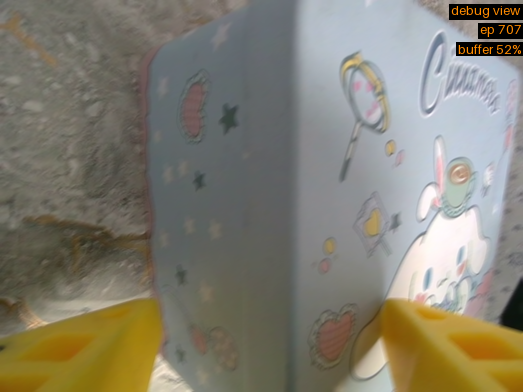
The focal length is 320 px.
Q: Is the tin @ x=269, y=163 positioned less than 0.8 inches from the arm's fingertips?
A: No
